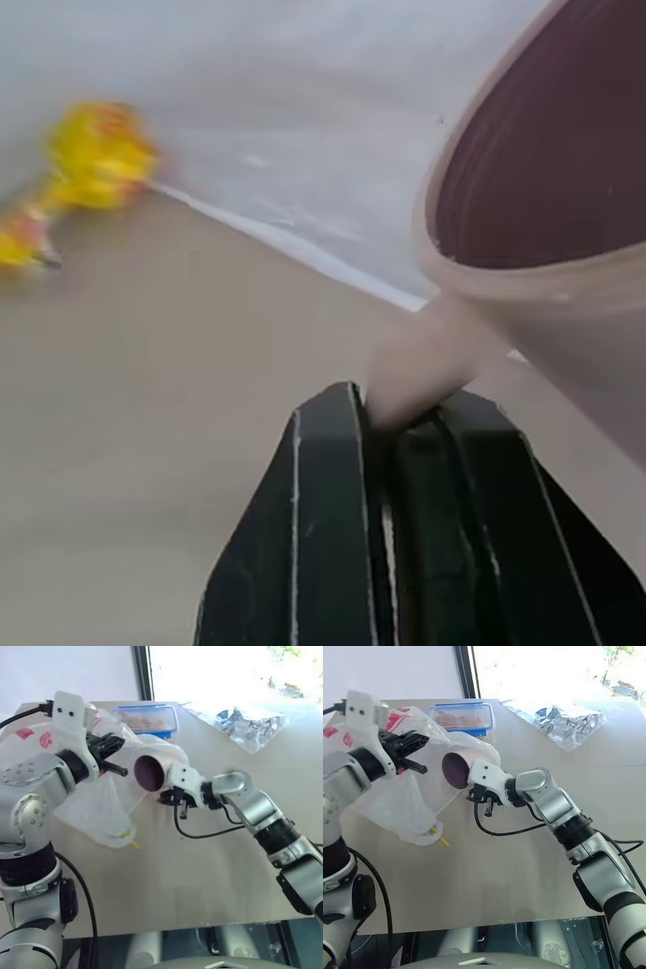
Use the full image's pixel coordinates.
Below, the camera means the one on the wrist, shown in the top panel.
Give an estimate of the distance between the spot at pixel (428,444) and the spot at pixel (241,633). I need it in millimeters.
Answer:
27
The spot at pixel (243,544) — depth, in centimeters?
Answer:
6.7
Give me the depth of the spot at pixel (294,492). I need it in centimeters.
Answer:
7.0
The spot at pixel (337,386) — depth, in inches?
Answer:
3.5
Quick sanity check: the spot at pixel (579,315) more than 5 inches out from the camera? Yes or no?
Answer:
no
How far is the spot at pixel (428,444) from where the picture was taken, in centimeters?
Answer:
7.7
